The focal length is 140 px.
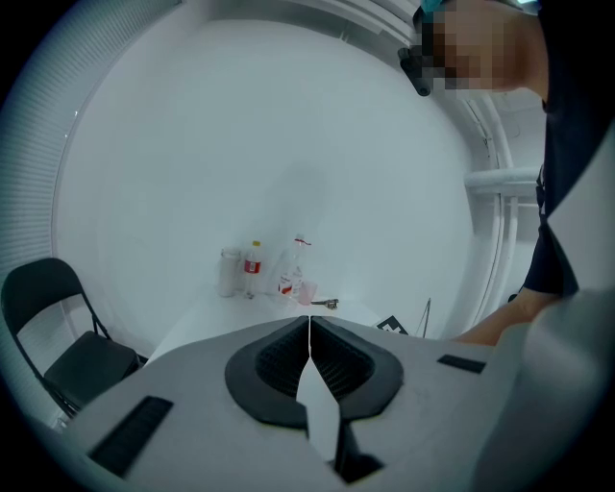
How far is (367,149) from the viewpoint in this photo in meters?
0.66

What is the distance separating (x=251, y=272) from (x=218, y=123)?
657 millimetres

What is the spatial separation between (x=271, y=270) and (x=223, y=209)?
31.8cm

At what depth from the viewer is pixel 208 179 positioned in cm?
48.1

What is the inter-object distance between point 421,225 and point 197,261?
1.28 metres

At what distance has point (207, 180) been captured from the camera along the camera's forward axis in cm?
48.0

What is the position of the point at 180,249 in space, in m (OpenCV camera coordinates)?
(-0.523, 0.016, 0.478)

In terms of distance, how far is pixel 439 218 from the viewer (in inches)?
35.73

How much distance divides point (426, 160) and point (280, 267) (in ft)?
4.05

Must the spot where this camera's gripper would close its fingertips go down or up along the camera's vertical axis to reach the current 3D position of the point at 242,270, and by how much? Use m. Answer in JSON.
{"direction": "down", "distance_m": 0.048}

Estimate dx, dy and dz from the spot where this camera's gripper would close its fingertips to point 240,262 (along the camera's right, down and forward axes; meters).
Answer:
(-0.280, 0.017, 0.439)

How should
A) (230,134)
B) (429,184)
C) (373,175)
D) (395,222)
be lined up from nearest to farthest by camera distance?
(230,134), (373,175), (395,222), (429,184)

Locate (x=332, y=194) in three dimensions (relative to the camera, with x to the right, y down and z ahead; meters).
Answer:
(0.111, -0.233, 0.637)

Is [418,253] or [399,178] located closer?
[399,178]

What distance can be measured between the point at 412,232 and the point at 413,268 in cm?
25.8

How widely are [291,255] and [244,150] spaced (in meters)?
0.48

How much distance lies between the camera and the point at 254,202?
21.55 inches

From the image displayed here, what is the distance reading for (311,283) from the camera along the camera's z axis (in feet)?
2.16

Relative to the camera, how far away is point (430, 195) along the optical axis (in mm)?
845

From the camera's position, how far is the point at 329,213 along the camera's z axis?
643 millimetres

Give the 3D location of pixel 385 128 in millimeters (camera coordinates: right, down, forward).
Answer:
(468, -712, 675)

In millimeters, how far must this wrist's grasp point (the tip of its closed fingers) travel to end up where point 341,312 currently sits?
602

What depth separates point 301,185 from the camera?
592 millimetres

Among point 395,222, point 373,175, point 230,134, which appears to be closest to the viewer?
point 230,134

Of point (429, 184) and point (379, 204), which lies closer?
point (379, 204)

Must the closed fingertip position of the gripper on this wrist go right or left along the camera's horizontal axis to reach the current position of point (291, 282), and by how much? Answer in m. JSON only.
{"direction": "left", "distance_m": 0.072}
